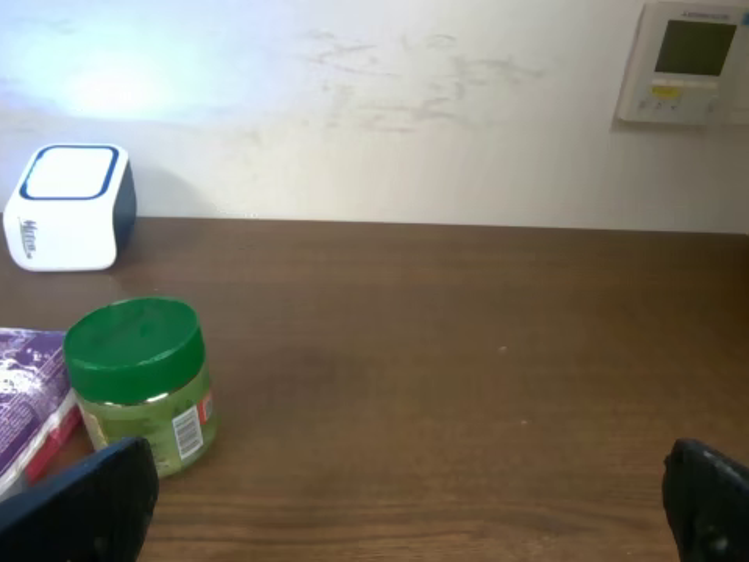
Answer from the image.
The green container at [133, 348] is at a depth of 26 cm.
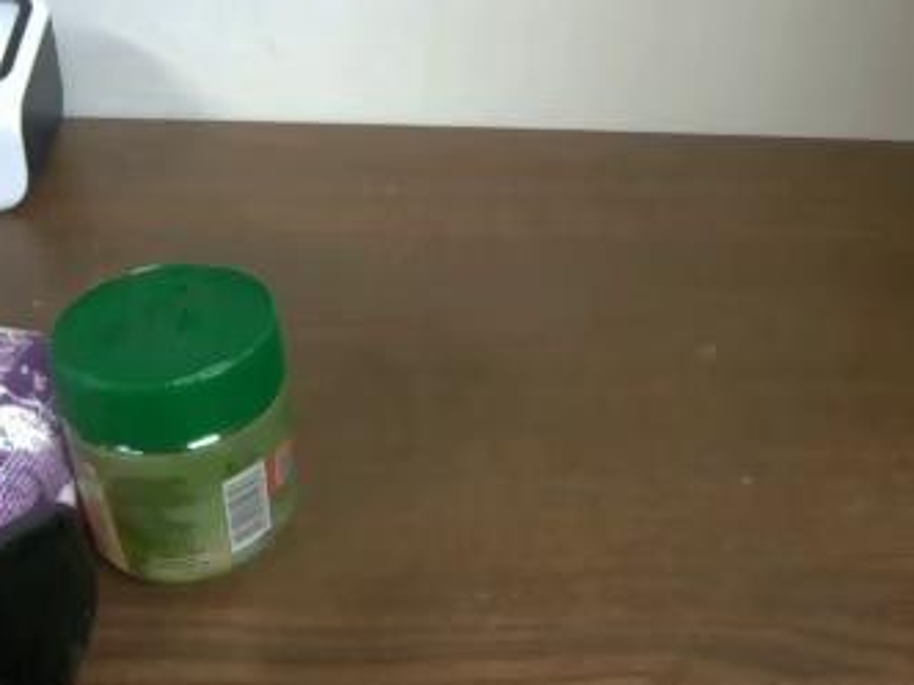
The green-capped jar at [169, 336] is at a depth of 27 cm.
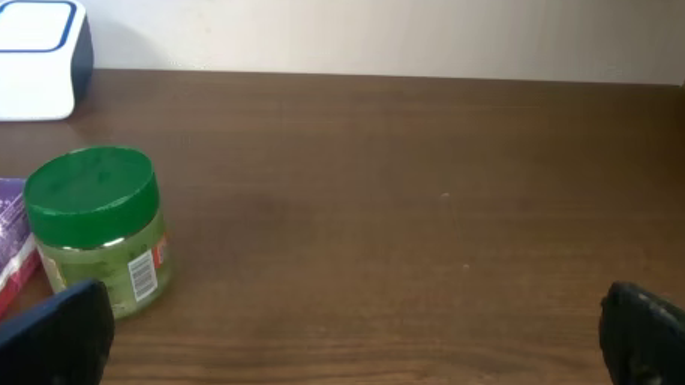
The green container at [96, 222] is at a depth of 25 cm.
